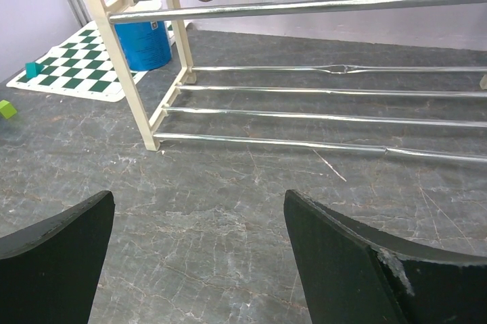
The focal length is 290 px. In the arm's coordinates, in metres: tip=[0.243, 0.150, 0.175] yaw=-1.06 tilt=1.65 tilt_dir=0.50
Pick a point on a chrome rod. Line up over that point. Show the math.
Chrome rod: pixel (467, 124)
Where the gripper would land: (230, 305)
Gap right in the picture ~ 0.290 m
Gap up in the picture ~ 0.176 m
Picture right, in the arm's axes = (cos(yaw), sin(yaw)) = (cos(-1.06), sin(-1.06)) = (0.489, -0.872)
Picture up, in the arm's axes = (-sin(yaw), cos(yaw)) = (0.872, 0.489)
Move = gap right * picture right + gap up * picture up = 0.290 * (0.489, -0.872) + 0.176 * (0.872, 0.489) = (0.295, -0.167) m
Target = tip + move = (0.243, 0.150) + (0.295, -0.167) = (0.538, -0.017) m
Length of the move = sqrt(0.295**2 + (-0.167)**2) = 0.339 m
Lined up before the move (within 0.02 m)? 0.339 >= 0.02, so no
